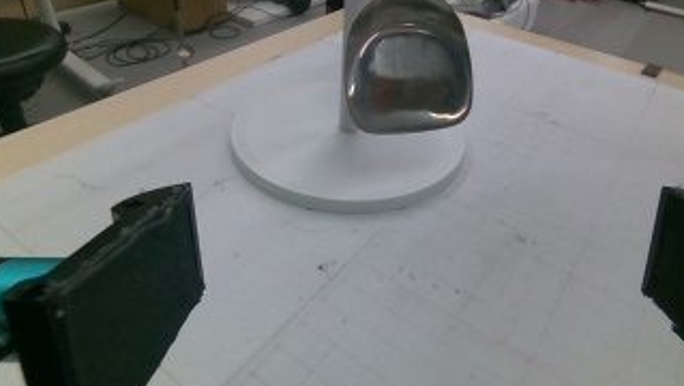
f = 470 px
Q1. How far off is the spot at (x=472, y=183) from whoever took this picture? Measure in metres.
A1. 0.383

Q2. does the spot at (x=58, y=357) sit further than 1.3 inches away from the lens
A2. yes

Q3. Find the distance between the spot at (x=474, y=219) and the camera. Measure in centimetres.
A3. 34.9

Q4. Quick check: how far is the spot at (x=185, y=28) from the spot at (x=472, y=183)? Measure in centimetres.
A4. 205.4

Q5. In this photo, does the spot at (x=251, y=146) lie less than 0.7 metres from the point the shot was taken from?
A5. yes

